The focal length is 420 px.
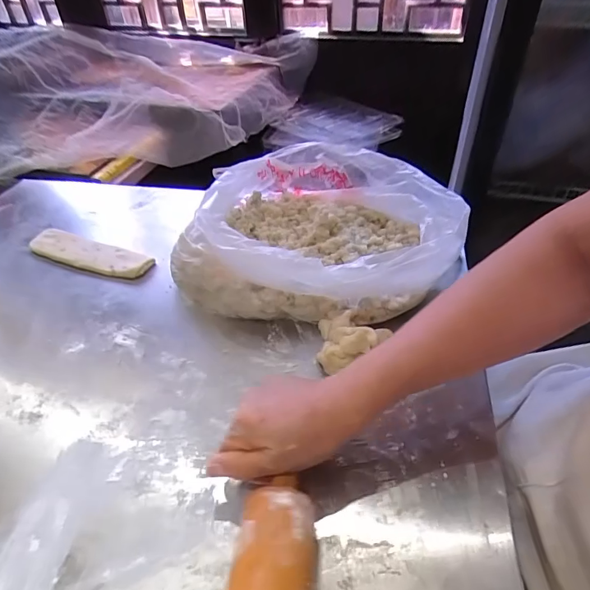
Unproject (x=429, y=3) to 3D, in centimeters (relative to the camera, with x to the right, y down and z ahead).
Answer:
(34.3, -74.5, 108.1)

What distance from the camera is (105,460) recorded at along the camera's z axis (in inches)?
15.08

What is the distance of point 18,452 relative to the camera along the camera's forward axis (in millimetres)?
393

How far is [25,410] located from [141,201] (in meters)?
0.417

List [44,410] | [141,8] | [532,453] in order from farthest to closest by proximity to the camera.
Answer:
1. [141,8]
2. [44,410]
3. [532,453]

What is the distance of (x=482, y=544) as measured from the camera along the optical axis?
12.65 inches

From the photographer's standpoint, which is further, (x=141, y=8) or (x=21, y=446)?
(x=141, y=8)

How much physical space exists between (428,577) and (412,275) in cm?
26.6

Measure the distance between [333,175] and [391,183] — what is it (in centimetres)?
10.1

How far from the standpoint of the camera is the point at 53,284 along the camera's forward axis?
22.86 inches

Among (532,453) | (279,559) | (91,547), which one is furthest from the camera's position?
(532,453)

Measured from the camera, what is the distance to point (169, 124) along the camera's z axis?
40.12 inches

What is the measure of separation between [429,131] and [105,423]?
107.7 centimetres

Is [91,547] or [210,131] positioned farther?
[210,131]

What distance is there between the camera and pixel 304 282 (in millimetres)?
439

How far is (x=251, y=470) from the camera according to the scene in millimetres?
318

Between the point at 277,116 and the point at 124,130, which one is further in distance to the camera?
the point at 277,116

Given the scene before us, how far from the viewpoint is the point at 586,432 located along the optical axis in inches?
13.85

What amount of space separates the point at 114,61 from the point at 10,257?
97.9cm

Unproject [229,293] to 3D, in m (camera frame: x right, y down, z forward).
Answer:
(-0.075, -0.002, 0.484)

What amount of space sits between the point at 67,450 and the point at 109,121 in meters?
0.837

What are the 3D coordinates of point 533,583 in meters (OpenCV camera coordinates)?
(0.202, 0.245, 0.359)

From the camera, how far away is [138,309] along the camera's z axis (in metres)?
0.538
